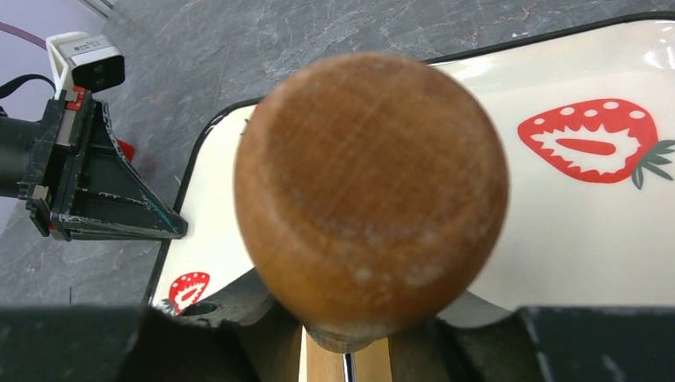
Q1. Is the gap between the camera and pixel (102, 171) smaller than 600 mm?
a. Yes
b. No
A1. a. Yes

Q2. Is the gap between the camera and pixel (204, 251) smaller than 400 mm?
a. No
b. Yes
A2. b. Yes

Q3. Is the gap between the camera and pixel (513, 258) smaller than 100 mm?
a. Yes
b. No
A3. b. No

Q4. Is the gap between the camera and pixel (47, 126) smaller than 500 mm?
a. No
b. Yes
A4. b. Yes

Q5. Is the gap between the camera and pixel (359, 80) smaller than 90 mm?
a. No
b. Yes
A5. b. Yes

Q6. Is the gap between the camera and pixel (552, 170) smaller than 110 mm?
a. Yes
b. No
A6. b. No

